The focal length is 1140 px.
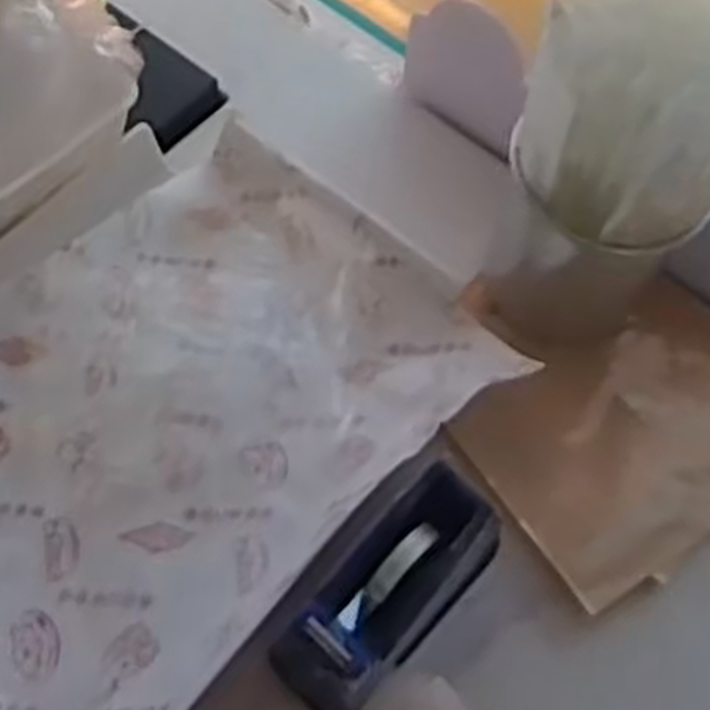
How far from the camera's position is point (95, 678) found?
0.629 meters

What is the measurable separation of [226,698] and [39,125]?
1.117 ft

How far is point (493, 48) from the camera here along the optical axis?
0.767 metres

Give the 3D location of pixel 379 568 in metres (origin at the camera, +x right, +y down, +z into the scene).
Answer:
(0.011, 0.104, 0.594)

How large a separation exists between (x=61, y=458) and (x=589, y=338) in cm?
34.2

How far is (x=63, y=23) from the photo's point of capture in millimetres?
651

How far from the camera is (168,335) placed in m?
0.715

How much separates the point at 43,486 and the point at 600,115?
380mm

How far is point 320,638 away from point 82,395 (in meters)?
0.221

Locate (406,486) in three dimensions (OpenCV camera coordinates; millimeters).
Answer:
(26, 67, 615)

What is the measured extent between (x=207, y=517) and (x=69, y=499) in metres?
0.081

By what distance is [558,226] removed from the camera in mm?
660

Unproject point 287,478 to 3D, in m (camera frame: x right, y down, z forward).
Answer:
(-0.041, 0.071, 0.687)

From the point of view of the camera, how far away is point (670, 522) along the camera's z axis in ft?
2.324

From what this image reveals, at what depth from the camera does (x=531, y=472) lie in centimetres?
71.8

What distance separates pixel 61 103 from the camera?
2.159 feet

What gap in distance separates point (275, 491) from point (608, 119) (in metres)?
0.285

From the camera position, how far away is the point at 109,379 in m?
0.704
